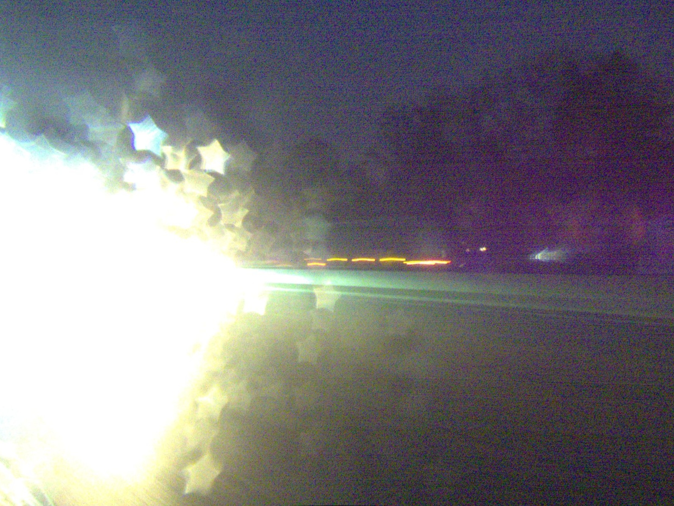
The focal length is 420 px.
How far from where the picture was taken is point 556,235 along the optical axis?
128 feet

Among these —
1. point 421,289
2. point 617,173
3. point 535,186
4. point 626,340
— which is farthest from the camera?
point 535,186

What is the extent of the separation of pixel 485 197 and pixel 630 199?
44.8 ft

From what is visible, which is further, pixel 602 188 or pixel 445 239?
pixel 602 188

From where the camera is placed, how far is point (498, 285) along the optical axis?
12.1m

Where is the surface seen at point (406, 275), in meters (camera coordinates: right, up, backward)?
(2.37, -0.76, -14.29)

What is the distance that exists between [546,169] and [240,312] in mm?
50999

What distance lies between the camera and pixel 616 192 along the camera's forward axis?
38586mm

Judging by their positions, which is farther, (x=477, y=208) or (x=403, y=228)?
(x=477, y=208)

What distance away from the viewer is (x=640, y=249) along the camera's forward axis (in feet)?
104

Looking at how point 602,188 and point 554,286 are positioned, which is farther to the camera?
point 602,188

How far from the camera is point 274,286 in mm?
19068

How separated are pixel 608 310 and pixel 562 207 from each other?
31.7m

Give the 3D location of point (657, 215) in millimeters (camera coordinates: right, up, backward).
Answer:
(26186, 2954, -34069)

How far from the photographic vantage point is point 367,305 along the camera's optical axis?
12832mm

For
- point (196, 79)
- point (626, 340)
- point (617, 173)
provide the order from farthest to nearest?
point (617, 173) → point (626, 340) → point (196, 79)

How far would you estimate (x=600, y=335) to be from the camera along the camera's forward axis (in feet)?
24.7

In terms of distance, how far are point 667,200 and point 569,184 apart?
28.8ft

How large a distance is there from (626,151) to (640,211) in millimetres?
15960

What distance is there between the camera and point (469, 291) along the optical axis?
41.6ft

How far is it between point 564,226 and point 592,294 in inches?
1188

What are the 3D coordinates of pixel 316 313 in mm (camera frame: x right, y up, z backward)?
(-534, -1562, -11132)

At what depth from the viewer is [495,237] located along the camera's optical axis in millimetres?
42054
